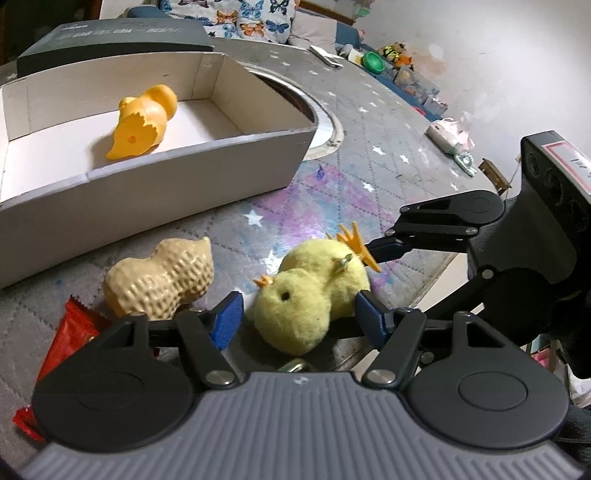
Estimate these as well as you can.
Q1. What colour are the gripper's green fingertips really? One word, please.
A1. Blue

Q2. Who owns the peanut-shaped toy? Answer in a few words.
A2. Can't tell from the photo

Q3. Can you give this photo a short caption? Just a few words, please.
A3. Robot gripper among small toys

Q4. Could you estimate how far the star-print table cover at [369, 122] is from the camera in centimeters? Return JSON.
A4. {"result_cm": 48}

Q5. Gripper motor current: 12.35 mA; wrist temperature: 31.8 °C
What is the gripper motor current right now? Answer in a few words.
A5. 12.35 mA

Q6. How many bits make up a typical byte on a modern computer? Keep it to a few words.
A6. Eight bits

